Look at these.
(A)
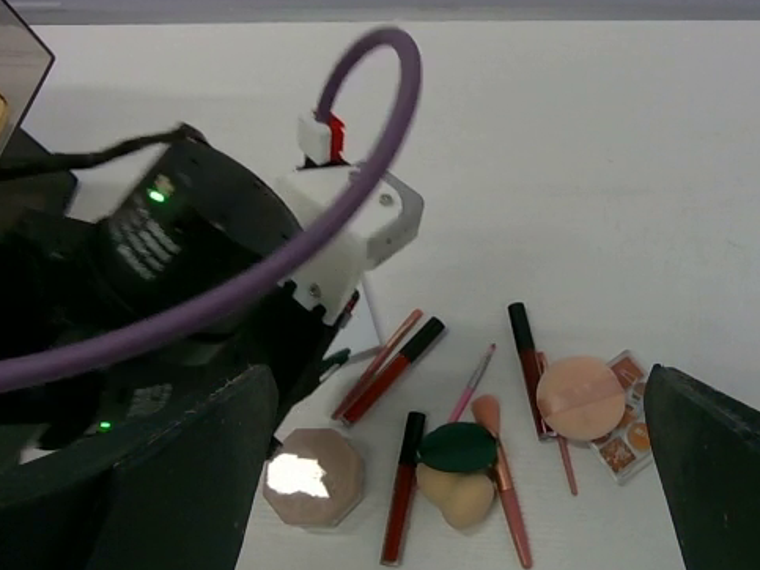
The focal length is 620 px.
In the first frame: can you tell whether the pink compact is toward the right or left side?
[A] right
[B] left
A
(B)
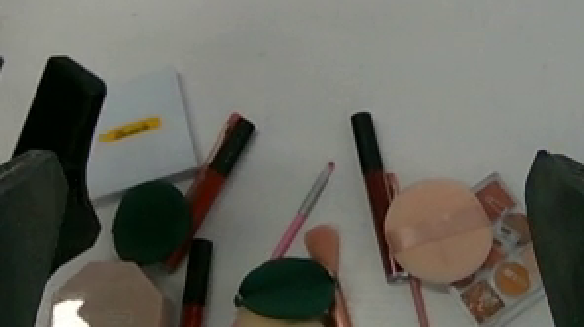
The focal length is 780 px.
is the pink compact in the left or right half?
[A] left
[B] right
B
